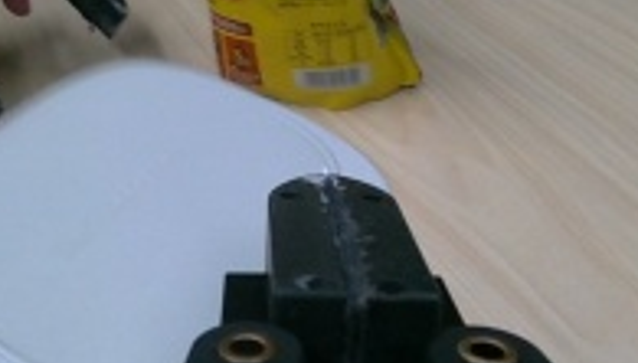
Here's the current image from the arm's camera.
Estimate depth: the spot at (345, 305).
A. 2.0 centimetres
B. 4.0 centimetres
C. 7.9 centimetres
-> C.
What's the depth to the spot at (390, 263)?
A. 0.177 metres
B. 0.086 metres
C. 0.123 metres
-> B.
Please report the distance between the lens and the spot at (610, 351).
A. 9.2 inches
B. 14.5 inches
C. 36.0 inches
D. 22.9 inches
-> A.
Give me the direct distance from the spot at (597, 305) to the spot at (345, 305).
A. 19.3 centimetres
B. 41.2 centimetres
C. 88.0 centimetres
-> A.
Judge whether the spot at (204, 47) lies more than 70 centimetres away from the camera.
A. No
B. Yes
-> A.
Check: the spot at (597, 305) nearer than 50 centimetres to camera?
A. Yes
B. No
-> A.
